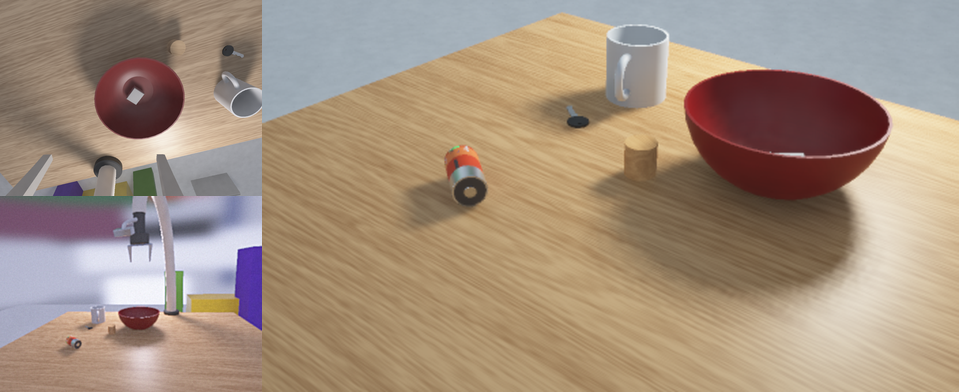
How much distance separates the camera from the mug at x=242, y=101? Tell me briefly. Answer: Estimated at 40.3 centimetres.
Okay, the block at x=135, y=95 versus the cylinder at x=176, y=47: which one's closer to the camera? Tell me briefly. Answer: Should be the cylinder.
From this vantage point, how far off is the bowl at x=150, y=107? Tell me briefly. Answer: Roughly 42.6 centimetres.
